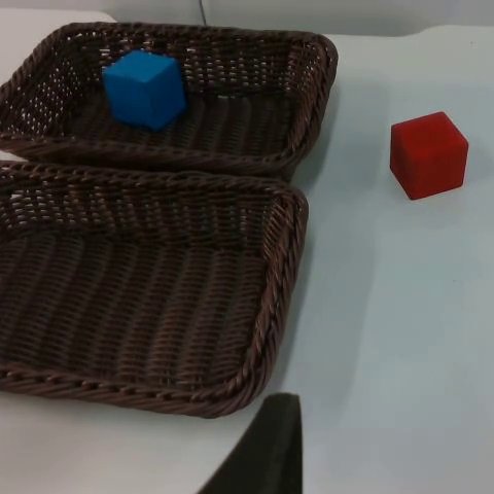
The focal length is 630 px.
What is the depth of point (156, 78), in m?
0.566
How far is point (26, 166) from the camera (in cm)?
50.5
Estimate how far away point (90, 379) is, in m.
0.377
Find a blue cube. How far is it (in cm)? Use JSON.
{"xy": [142, 82], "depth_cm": 55.7}
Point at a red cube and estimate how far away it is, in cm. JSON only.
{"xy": [428, 146], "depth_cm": 51.3}
